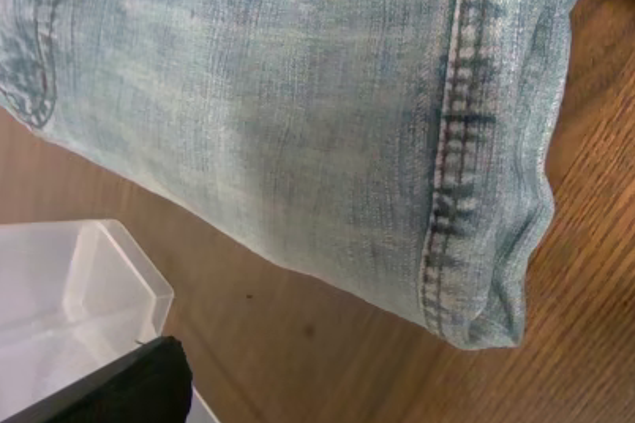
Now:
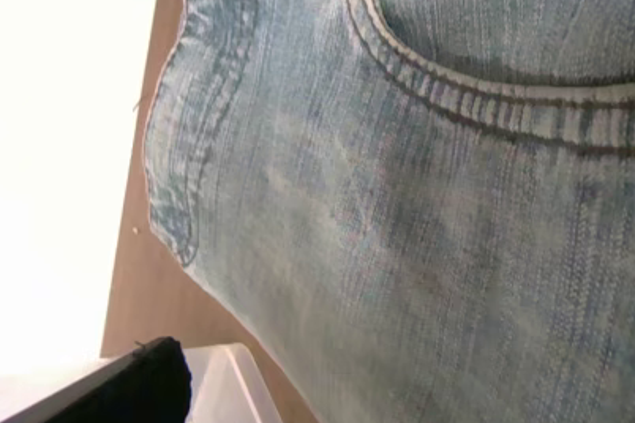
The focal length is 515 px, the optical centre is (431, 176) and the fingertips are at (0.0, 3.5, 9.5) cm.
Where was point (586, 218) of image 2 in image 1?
out of view
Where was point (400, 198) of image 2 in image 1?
out of view
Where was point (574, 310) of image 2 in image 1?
[383, 3]
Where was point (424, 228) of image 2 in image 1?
[272, 1]
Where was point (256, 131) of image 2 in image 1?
out of view
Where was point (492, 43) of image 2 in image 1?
out of view
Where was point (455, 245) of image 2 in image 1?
[298, 3]
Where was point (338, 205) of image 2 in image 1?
[198, 2]
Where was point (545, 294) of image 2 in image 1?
[364, 5]
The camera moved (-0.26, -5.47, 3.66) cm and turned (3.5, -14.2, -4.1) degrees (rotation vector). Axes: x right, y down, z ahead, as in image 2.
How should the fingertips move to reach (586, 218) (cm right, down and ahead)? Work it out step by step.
In image 1: out of view, so can't triangulate
Estimated depth ≈ 8.3 cm
Right of the camera = (x − centre x) × depth ÷ focal length = (586 − 431) × 8.3 ÷ 515 = 2.5 cm
Down from the camera = (y − centre y) × depth ÷ focal length = (218 − 176) × 8.3 ÷ 515 = 0.7 cm
From the fingertips = (right, down, depth) − fingertips = (2.5, 0.7, 8.3) − (0.0, 3.5, 9.5) = (2.5, -2.8, -1.2) cm
Would closing now pinch that exact spot? no
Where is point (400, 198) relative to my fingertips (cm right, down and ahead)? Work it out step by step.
In image 1: out of view, so can't triangulate
Estimated depth ≈ 12.2 cm
Right of the camera = (x − centre x) × depth ÷ focal length = (400 − 431) × 12.2 ÷ 515 = -0.7 cm
Down from the camera = (y − centre y) × depth ÷ focal length = (198 − 176) × 12.2 ÷ 515 = 0.5 cm
From the fingertips = (right, down, depth) − fingertips = (-0.7, 0.5, 12.2) − (0.0, 3.5, 9.5) = (-0.7, -3.0, 2.7) cm
Would closing now pinch that exact spot? no
